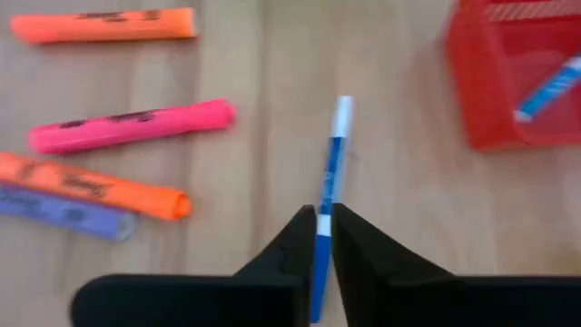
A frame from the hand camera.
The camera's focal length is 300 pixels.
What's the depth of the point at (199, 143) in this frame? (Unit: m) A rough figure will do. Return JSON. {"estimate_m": 0.19}
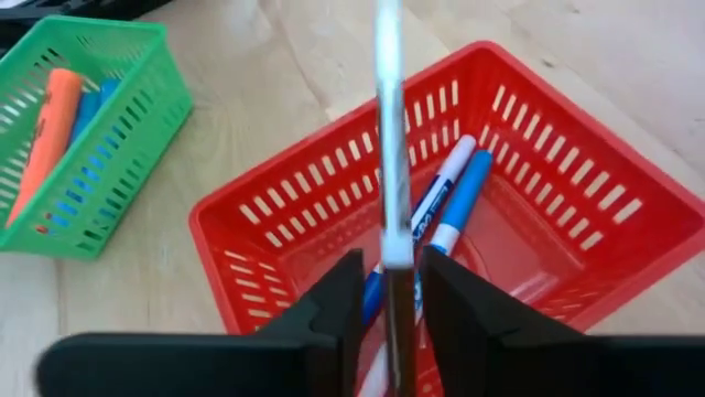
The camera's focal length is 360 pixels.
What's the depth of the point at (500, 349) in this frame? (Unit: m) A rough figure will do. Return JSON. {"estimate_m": 0.06}
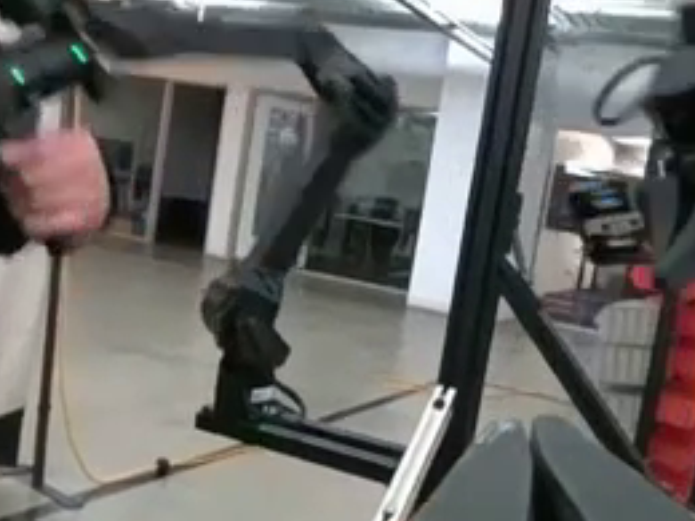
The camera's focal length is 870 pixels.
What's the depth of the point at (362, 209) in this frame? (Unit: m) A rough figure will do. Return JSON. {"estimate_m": 4.66}
